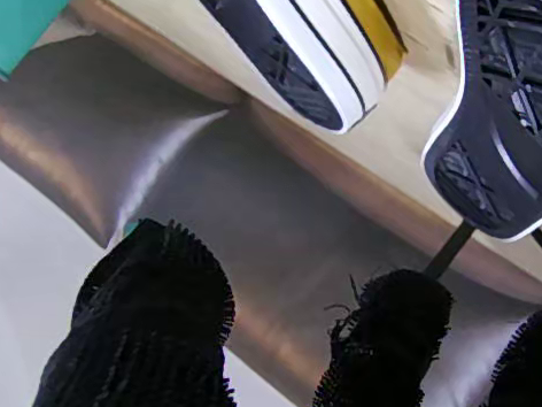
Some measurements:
Of point <68, 229> and point <527, 23>, the shallower in depth is point <527, 23>.
Seen from the camera, of point <480, 394> and point <218, 196> the further one is point <218, 196>.
Point <353, 191> has a depth from the camera of 24.5 inches.
The range from the camera to point <204, 156> is 27.4 inches.
